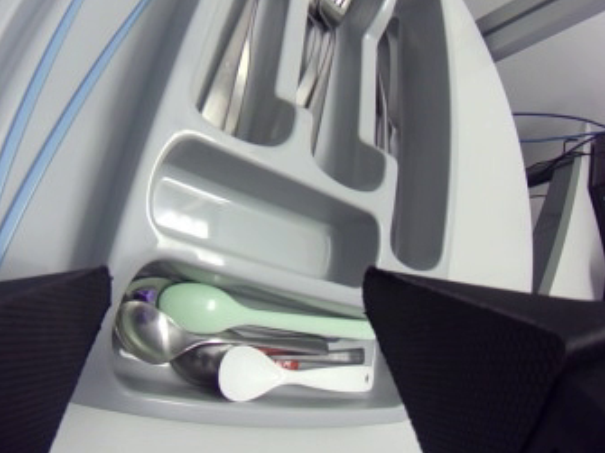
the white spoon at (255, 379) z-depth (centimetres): 19
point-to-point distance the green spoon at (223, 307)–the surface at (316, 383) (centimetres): 8
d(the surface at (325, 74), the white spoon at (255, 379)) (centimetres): 20
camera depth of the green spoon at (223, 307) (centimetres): 19
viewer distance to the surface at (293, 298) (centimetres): 20
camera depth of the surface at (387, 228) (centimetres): 23
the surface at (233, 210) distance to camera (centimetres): 21
